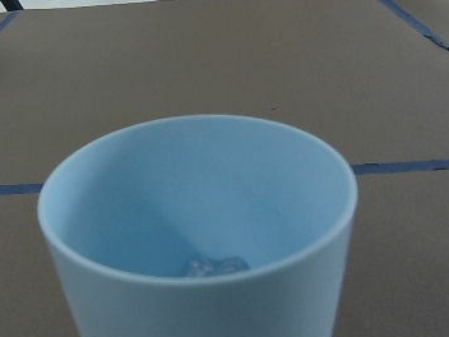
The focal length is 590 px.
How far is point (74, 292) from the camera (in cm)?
13.0
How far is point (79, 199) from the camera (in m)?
0.160
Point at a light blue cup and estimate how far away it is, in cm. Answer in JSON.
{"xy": [161, 194], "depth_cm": 17.9}
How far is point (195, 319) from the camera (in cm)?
11.6
